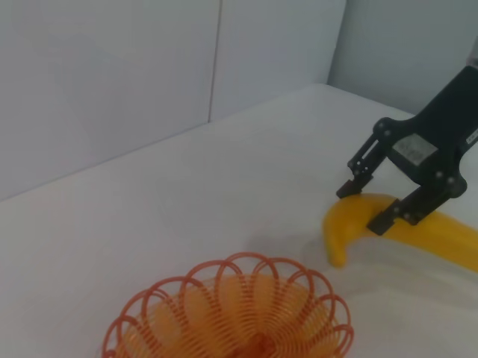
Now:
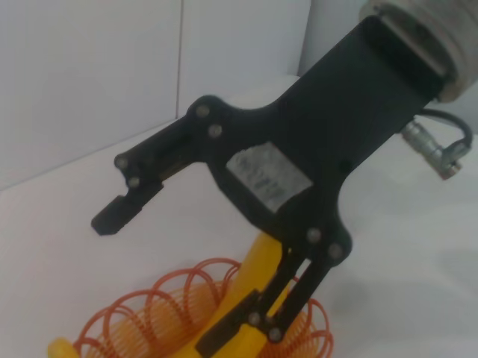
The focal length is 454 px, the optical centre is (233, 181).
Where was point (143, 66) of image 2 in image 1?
[182, 72]
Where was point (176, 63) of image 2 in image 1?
[212, 69]
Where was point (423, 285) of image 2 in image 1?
[445, 291]
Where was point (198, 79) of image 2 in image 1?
[232, 85]
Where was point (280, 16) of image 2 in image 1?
[313, 27]
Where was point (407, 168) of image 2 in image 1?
hidden
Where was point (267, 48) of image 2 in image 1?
[299, 57]
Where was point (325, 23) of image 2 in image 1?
[357, 34]
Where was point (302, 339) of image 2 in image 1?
[324, 332]
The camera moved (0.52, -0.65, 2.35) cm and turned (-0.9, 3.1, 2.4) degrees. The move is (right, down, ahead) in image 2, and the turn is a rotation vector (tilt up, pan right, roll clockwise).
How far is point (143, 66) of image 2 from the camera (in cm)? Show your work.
In image 1: (182, 72)
Lens distortion: small
Corrected for the turn = (182, 72) rotated by (0.9, -3.1, -2.4) degrees = (152, 66)
Disparity in x = 152 - 143 = 9 px, too small to triangulate
Depth ≈ 56.7 cm
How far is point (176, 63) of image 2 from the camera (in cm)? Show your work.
In image 1: (212, 69)
Lens distortion: small
Corrected for the turn = (212, 69) rotated by (0.9, -3.1, -2.4) degrees = (182, 62)
Disparity in x = 182 - 176 = 6 px, too small to triangulate
Depth ≈ 61.7 cm
